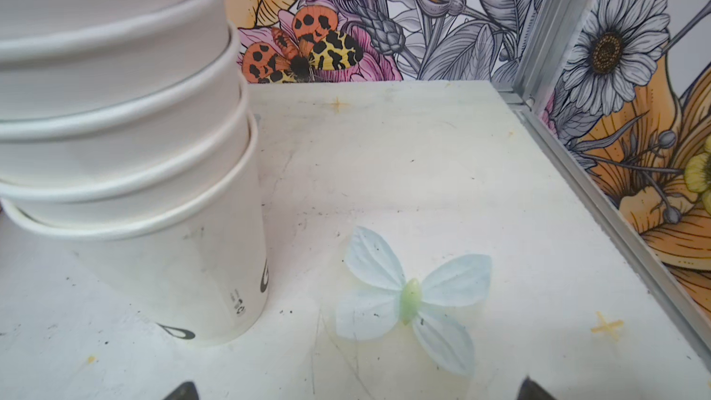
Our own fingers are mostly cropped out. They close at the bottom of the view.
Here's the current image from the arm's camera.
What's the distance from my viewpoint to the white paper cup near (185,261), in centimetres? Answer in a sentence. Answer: Seen from the camera, the white paper cup near (185,261) lies at a depth of 12.2cm.
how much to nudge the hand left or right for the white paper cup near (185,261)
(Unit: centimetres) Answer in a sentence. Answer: The sideways correction needed to align the end effector with the white paper cup near (185,261) is 6.8cm to the left.
